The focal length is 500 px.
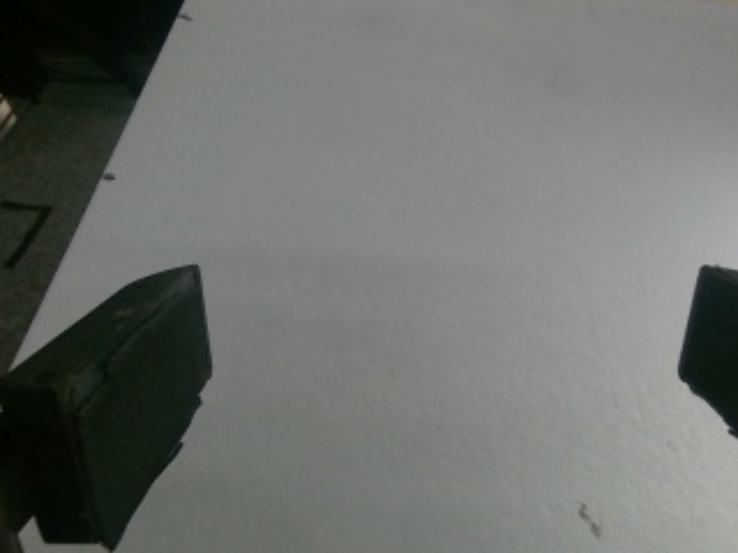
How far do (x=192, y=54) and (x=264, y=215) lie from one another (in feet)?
0.377

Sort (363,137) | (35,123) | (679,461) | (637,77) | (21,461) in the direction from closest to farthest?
(21,461) < (679,461) < (363,137) < (637,77) < (35,123)

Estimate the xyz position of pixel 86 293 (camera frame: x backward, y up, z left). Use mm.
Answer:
(-155, -5, 85)

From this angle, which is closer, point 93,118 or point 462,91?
point 462,91

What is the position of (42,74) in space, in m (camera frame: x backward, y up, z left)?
(-1.432, 0.564, 0.909)

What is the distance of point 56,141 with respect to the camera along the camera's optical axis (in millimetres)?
1318

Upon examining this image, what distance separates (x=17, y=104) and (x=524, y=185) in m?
1.619

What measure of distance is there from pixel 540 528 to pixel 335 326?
0.264 ft

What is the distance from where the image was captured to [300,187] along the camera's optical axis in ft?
0.641

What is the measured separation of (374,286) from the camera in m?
0.169

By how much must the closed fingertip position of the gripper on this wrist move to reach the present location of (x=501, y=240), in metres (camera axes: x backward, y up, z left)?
(-0.079, 0.016, -0.036)

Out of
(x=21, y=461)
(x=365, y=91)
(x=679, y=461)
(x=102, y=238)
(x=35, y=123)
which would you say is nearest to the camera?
(x=21, y=461)

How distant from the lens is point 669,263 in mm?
192

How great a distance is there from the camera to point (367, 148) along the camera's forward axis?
216 mm

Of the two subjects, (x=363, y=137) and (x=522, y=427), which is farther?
(x=363, y=137)

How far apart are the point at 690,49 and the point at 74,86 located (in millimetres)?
1619

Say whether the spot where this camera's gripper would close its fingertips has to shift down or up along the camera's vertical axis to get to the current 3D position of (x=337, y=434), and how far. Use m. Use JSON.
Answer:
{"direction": "down", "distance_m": 0.041}

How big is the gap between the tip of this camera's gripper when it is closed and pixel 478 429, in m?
0.054

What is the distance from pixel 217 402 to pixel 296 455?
0.086 ft

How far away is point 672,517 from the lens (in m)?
0.131

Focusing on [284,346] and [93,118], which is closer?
[284,346]

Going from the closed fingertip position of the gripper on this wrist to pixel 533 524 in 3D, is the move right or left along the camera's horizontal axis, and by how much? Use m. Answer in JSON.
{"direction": "right", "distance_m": 0.027}

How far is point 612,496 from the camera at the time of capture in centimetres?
13.3

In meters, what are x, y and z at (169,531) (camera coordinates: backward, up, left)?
(-0.118, -0.059, 0.046)

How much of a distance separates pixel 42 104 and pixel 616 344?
165.8 centimetres

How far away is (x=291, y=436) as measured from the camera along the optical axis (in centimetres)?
13.5

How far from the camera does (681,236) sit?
20.3 cm
